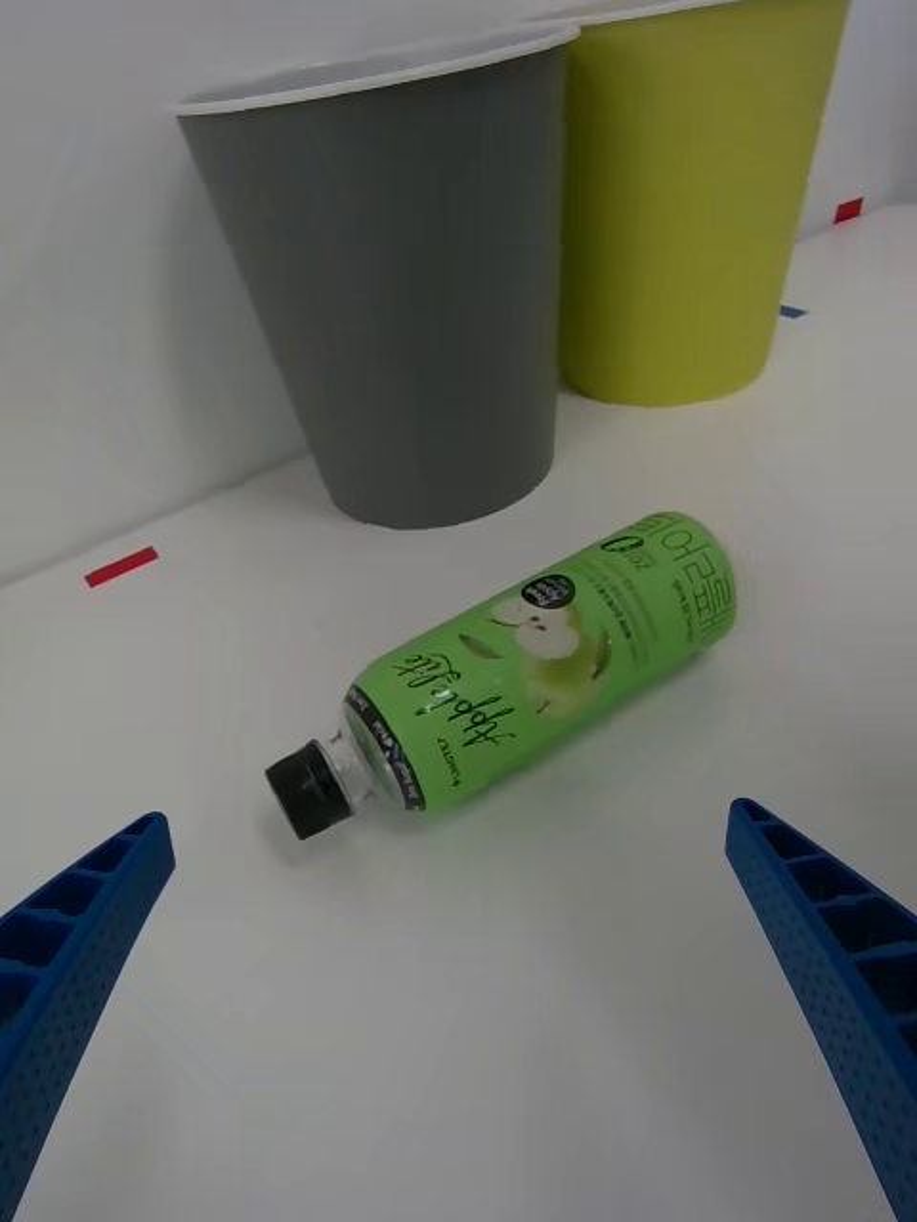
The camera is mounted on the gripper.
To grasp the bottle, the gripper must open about 0.06 meters.
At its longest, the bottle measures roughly 0.20 meters.
